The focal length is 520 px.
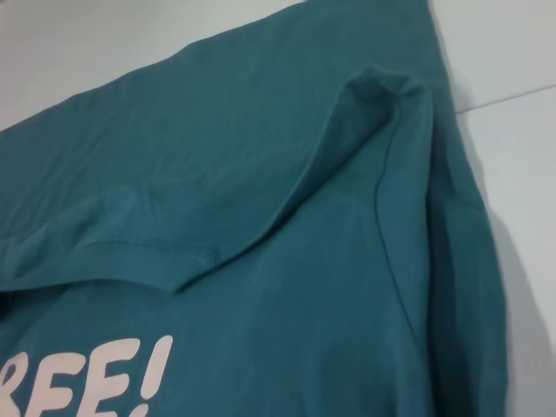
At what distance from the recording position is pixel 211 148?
39.2 centimetres

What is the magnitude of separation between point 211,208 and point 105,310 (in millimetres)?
93

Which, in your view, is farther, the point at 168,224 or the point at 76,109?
the point at 76,109

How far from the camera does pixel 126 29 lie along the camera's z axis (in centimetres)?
60.3

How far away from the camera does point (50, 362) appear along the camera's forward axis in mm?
331

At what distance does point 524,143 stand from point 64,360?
293 mm

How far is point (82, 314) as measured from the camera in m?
0.34

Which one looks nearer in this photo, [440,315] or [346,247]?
[440,315]

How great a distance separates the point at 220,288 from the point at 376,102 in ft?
0.46

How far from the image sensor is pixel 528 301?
0.742 ft

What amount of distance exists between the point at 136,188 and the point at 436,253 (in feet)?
0.78

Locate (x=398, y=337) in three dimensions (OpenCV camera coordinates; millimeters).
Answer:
(51, 56, 235)

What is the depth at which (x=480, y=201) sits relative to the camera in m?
0.26

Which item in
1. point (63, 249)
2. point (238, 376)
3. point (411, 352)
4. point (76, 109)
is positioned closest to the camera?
point (411, 352)

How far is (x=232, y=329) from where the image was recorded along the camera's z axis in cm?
28.3

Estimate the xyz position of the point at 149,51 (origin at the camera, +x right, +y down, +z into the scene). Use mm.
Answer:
(-136, -162, 542)

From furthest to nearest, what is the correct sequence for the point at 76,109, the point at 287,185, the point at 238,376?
the point at 76,109
the point at 287,185
the point at 238,376

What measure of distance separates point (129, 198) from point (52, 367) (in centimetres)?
12.9

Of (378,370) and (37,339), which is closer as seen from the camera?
(378,370)

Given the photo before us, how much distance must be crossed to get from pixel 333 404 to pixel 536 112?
0.606 ft

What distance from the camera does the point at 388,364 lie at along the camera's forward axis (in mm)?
231

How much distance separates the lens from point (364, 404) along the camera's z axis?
0.23 meters

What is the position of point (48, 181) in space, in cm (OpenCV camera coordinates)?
(-20.9, -2.6, 47.2)
